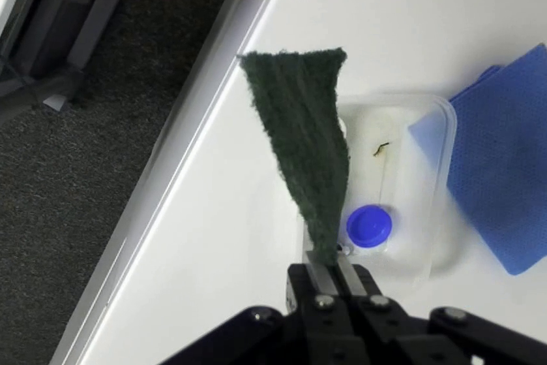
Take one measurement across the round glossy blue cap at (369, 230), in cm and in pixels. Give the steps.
Real span: about 4.0 cm
Endpoints: (369, 204), (369, 247)
Span in pixels = 247 - 204 = 43 px
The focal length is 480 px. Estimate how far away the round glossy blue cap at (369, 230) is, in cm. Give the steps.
Distance = focal length * real span / span in pixels = 480 * 4.0 / 43 = 44.7 cm
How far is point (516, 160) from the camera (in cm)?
40.2
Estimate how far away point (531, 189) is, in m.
0.415
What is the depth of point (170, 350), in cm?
47.4
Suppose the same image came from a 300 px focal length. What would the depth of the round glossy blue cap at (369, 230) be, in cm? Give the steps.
Distance = focal length * real span / span in pixels = 300 * 4.0 / 43 = 27.9 cm
